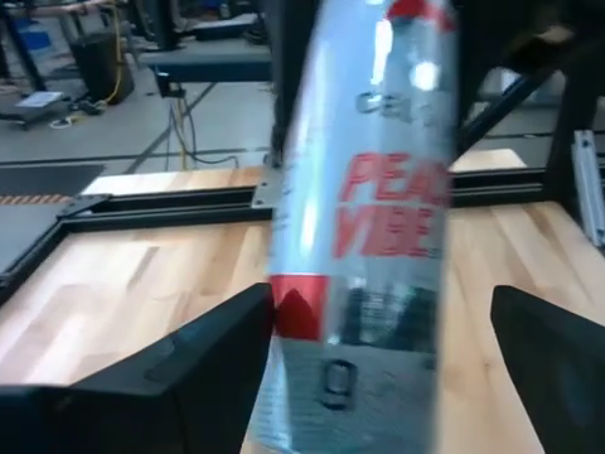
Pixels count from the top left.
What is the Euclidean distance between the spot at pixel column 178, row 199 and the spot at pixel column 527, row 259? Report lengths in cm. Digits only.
50.8
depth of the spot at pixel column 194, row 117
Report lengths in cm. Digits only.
350.0
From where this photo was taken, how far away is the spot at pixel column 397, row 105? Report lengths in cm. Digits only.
11.4
